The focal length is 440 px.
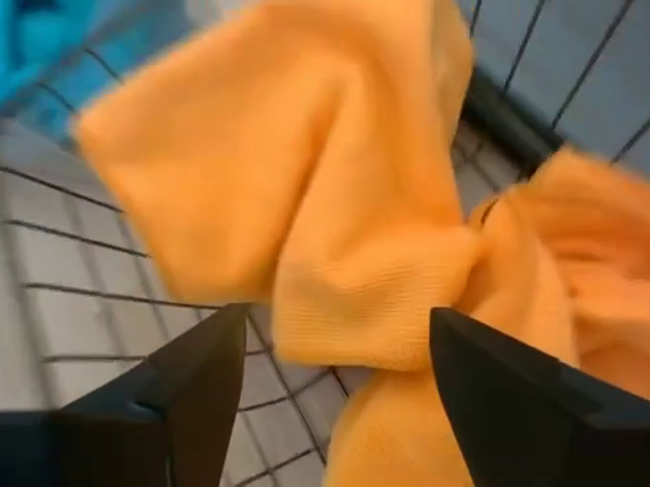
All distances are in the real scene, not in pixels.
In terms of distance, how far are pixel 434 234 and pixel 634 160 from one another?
0.121 m

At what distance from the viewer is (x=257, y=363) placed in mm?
226

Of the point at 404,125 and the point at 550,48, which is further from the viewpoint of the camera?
the point at 550,48

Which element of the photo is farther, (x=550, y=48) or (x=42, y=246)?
(x=42, y=246)

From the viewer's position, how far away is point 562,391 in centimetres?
6.8

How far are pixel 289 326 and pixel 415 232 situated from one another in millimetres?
57

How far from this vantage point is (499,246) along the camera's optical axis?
15.0 cm

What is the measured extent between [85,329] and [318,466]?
6.33 inches

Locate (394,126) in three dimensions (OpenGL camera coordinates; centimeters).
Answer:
(2.5, 4.3, -16.3)

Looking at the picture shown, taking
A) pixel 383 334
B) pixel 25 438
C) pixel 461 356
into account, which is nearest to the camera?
pixel 25 438

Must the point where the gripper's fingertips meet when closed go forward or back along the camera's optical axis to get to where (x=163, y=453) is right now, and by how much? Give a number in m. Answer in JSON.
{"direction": "back", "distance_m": 0.054}

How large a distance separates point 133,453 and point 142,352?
0.714ft

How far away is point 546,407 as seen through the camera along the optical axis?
0.217 ft

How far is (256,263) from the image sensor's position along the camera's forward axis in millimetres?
164

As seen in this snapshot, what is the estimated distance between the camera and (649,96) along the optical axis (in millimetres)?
216

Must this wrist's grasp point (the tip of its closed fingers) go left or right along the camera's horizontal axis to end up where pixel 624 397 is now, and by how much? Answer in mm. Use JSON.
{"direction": "right", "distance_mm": 40}

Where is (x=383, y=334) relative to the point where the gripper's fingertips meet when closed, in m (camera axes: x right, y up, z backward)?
(0.015, -0.012, -0.040)

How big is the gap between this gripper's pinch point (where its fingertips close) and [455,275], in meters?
0.055

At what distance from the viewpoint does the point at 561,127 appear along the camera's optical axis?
220 millimetres

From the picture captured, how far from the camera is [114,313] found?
10.11 inches

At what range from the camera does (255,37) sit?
162mm

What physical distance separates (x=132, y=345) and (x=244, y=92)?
0.537 feet

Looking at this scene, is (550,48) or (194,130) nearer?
(194,130)

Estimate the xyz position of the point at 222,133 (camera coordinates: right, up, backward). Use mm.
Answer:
(-39, 42, -165)

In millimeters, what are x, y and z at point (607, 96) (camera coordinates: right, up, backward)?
(137, 72, -220)

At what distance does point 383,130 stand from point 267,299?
79 mm

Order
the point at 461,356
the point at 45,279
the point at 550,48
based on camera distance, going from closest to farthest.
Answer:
the point at 461,356 → the point at 550,48 → the point at 45,279
